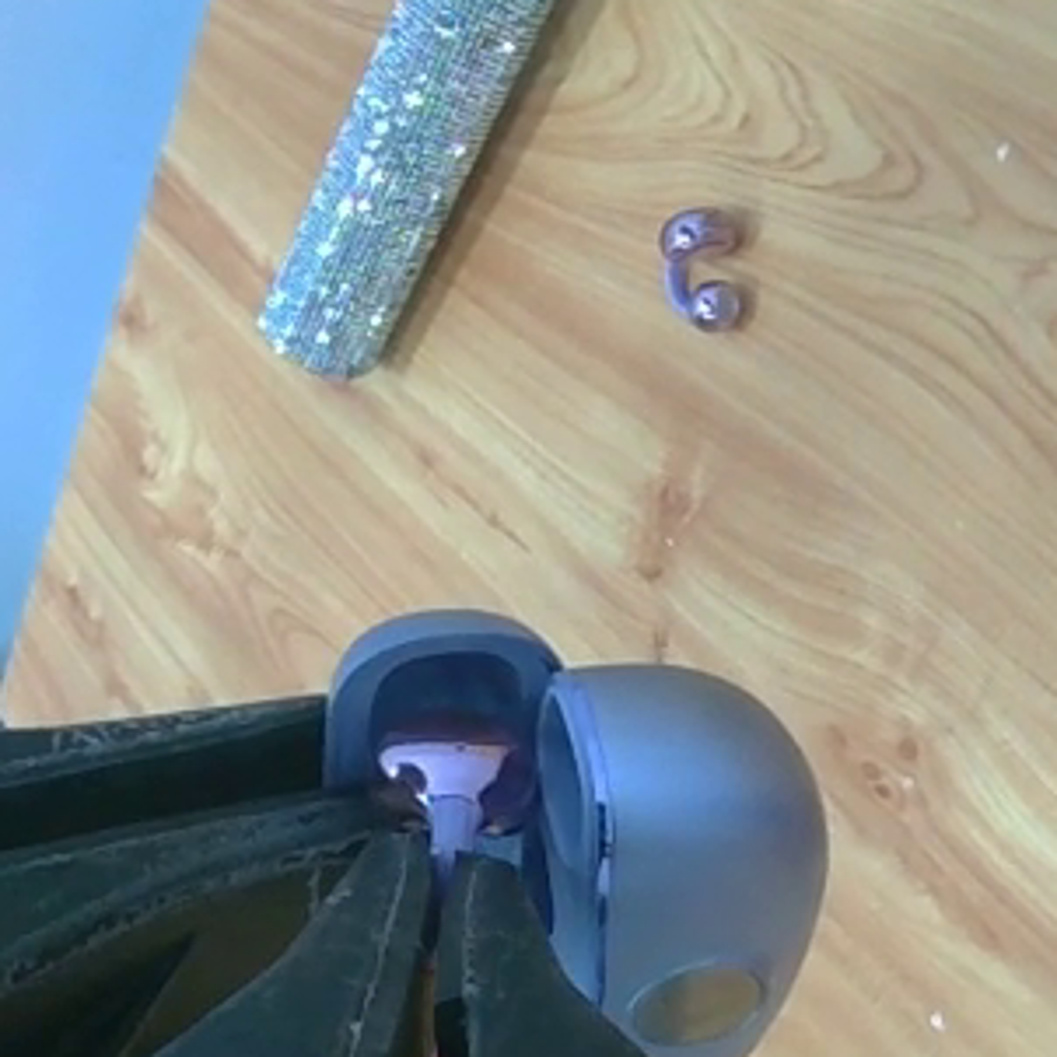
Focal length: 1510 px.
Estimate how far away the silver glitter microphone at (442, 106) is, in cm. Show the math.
True size ≈ 3.7 cm
Edges: (367, 70), (486, 128)
Apparent size = √((486 − 367)² + (128 − 70)²) = 132 px
Distance from the camera = focal length × true size / apparent size = 1510 × 3.7 / 132 = 42.3 cm
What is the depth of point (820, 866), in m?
0.15
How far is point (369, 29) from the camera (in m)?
0.49
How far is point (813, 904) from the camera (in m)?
0.16
